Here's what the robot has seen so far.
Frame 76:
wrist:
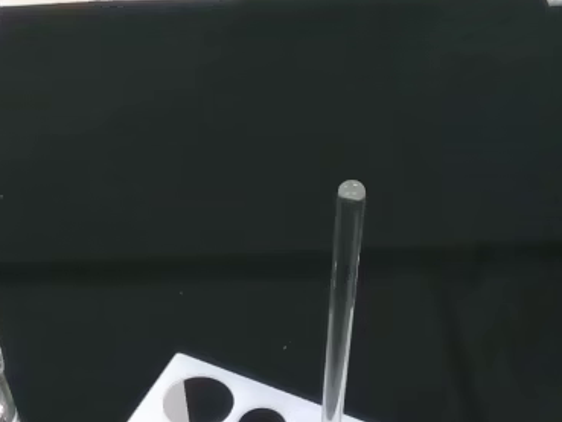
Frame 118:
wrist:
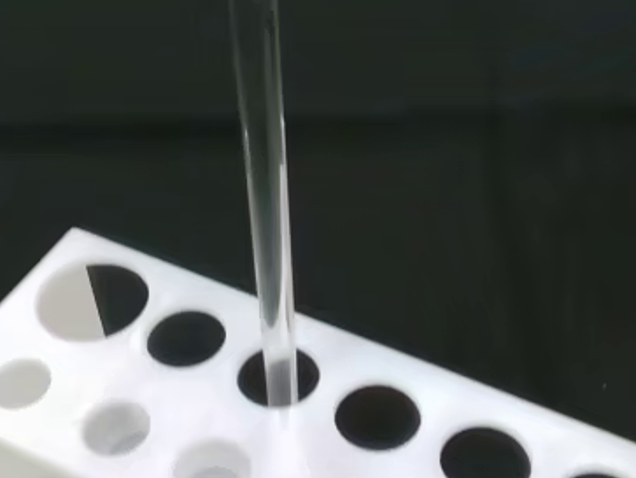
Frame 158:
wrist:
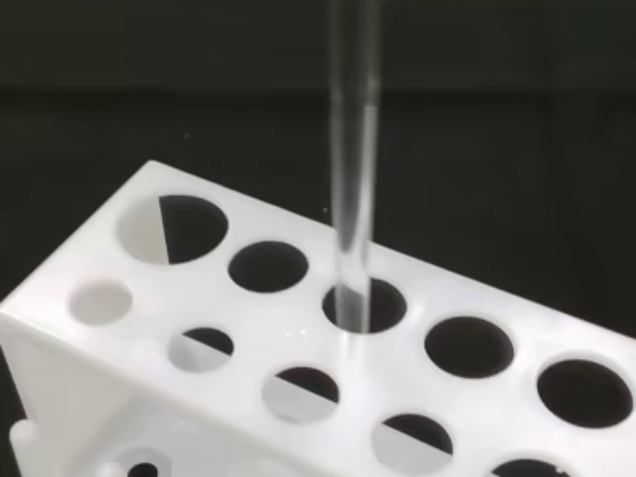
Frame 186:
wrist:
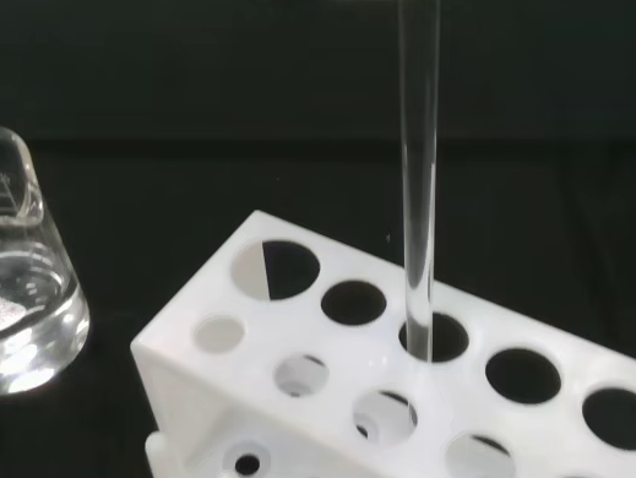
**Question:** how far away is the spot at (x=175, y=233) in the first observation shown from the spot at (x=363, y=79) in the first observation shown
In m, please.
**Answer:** around 0.222 m

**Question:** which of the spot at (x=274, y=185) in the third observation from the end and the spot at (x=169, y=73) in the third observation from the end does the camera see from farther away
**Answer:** the spot at (x=169, y=73) in the third observation from the end

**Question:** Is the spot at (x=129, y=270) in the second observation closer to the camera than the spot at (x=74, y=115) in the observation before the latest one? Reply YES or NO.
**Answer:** YES

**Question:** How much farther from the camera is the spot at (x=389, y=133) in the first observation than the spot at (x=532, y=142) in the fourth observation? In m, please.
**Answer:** 0.255 m

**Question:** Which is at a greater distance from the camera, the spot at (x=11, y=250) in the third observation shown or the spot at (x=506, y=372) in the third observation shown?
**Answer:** the spot at (x=11, y=250) in the third observation shown

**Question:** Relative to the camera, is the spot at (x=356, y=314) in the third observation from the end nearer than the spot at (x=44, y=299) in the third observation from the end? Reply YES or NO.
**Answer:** NO

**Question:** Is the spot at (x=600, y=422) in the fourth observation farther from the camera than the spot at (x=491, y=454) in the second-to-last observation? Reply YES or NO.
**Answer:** YES

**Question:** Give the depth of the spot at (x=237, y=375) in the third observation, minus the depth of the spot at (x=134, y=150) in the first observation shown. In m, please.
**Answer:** -0.450 m

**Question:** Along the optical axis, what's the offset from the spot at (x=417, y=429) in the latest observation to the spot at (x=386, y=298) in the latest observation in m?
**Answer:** around 0.035 m

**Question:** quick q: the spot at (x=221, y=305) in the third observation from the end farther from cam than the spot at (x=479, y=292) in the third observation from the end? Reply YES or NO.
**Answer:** NO

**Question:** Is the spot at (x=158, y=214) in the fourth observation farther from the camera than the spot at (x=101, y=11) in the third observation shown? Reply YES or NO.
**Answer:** NO

